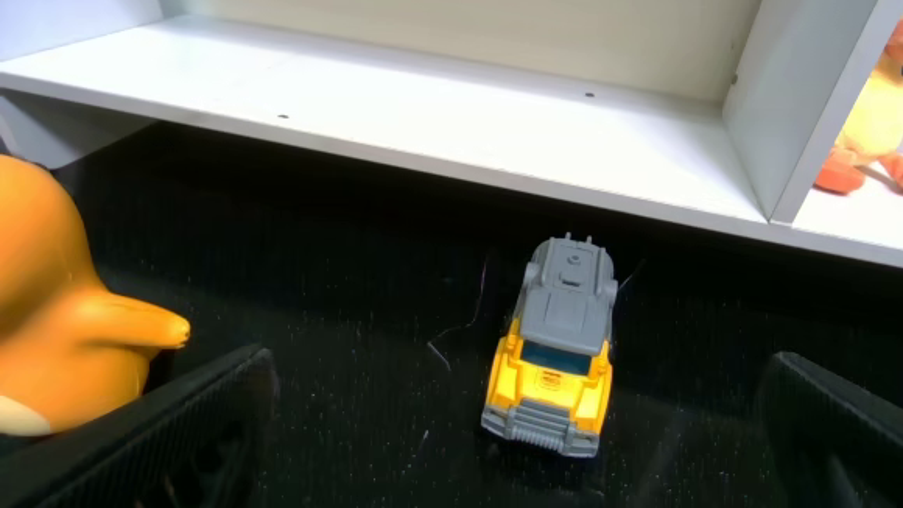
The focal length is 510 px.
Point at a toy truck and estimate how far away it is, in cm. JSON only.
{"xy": [551, 368], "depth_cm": 24.0}
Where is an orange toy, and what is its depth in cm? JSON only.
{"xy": [84, 335], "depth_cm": 20.7}
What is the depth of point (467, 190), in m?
0.465
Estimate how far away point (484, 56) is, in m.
0.457
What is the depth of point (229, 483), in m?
0.087
